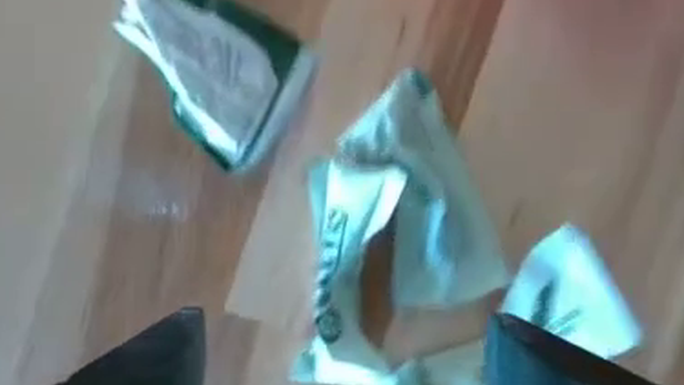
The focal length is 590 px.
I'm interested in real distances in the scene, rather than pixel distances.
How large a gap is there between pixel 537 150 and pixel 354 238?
0.06 meters

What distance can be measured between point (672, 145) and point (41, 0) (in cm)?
17.2

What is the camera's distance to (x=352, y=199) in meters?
0.14

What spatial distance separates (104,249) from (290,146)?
5.2 cm

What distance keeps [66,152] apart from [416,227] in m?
0.09

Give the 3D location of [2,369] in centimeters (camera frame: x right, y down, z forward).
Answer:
(-8.3, 4.3, 13.5)

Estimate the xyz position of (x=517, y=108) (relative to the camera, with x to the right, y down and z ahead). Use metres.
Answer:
(0.047, -0.022, 0.165)

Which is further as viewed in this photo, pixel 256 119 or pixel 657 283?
pixel 657 283

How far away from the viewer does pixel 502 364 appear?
101mm

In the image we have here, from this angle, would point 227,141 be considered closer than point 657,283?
Yes

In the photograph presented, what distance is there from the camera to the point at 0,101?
13.5 cm

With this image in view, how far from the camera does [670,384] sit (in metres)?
0.18

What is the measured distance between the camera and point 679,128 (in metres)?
0.18

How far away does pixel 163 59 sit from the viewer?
0.13 m

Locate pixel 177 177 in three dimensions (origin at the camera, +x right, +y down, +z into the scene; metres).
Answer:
(-0.041, -0.004, 0.144)

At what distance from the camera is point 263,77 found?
144 millimetres

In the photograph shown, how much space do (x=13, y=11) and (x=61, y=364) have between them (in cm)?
8.4

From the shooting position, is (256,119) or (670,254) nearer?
(256,119)

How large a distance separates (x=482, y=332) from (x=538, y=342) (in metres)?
0.07

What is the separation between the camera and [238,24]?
14.3cm

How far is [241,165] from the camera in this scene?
0.14 metres
